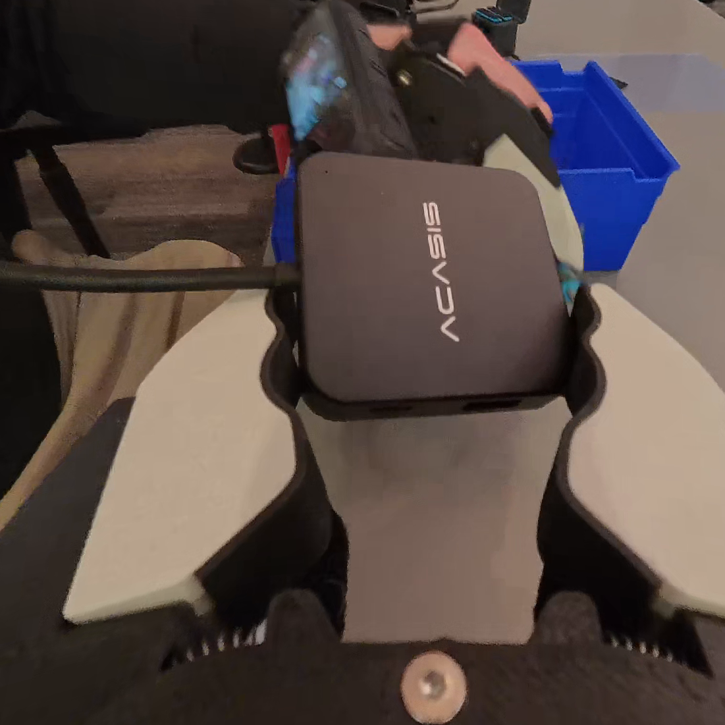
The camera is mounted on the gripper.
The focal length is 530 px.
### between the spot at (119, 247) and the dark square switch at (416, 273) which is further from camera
the spot at (119, 247)

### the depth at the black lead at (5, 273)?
11.5 centimeters

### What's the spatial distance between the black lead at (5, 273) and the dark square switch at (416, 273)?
8.2 centimeters

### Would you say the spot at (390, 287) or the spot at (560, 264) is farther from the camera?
the spot at (560, 264)

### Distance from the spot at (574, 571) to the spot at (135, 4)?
38.3 centimeters

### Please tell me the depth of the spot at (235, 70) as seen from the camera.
32.7 centimeters

